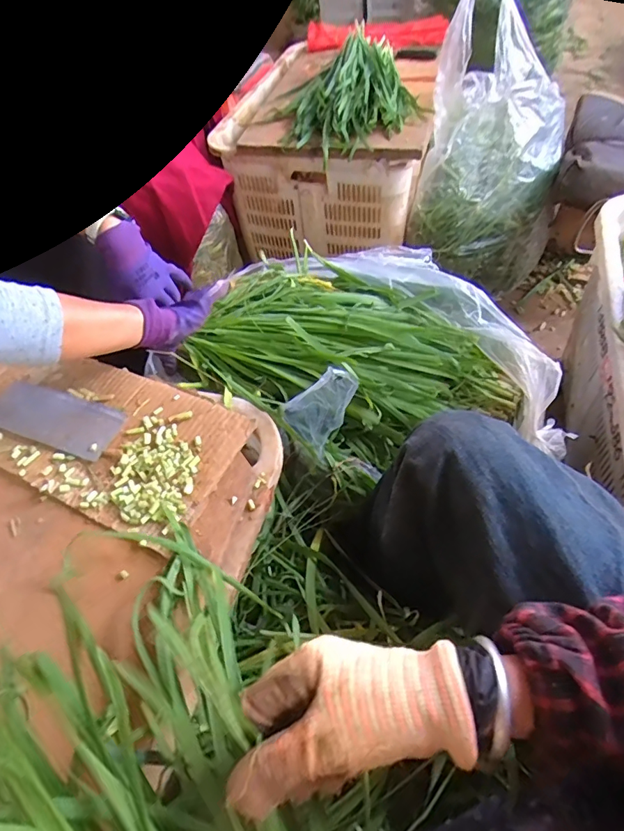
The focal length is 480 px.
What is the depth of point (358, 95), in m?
0.918
